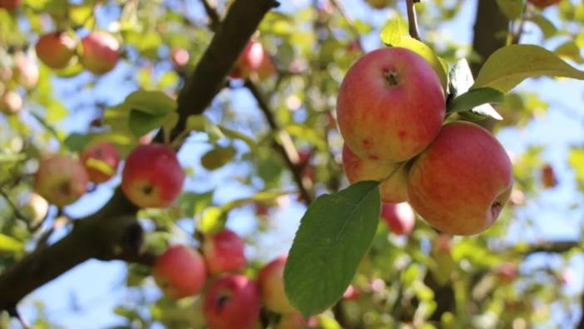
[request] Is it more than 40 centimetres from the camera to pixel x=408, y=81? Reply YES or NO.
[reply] YES
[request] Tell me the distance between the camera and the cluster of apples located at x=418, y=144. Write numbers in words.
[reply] Sixty-five centimetres
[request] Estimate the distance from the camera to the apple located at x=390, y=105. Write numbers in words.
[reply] Sixty-five centimetres
